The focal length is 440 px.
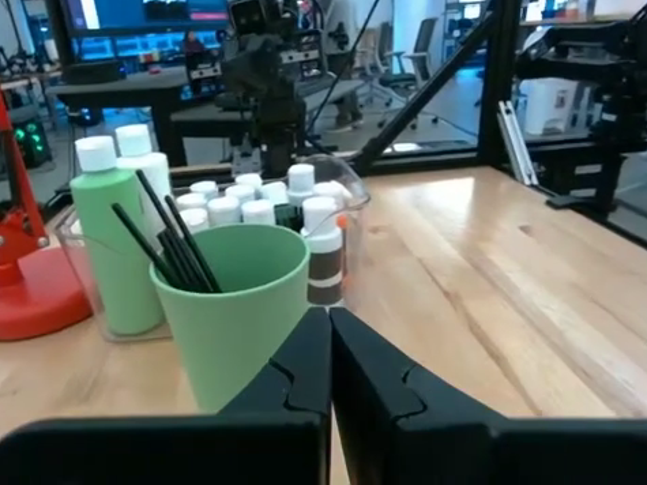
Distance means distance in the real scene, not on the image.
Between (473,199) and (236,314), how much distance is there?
1.672 ft

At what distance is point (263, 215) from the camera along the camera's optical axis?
14.42 inches

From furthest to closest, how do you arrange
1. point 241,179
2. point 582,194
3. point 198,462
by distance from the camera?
point 582,194 → point 241,179 → point 198,462

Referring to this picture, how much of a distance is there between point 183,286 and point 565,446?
235 millimetres

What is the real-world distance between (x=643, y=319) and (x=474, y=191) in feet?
1.06

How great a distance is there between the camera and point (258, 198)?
41.5 cm

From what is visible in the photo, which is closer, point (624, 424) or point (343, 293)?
point (624, 424)

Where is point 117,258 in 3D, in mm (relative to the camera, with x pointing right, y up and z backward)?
(-163, -12, -335)

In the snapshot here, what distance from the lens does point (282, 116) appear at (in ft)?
2.28

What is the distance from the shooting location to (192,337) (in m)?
0.22

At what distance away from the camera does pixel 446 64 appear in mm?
718

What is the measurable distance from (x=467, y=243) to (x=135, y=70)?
1205 millimetres

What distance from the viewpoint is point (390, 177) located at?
0.75m

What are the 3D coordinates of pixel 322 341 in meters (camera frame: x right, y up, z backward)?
(0.000, -0.019, -0.084)

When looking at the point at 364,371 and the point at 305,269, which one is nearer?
the point at 364,371

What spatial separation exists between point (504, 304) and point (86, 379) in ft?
1.17

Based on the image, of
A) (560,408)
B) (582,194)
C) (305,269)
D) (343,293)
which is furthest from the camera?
(582,194)

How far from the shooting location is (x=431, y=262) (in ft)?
1.57

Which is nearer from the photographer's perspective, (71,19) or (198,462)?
(198,462)

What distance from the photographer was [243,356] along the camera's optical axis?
0.23 metres

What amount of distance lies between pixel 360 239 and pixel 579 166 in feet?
2.00

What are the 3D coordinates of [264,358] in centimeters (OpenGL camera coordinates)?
(-3.1, -6.2, -23.3)

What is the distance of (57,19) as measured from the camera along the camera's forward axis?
106.0cm
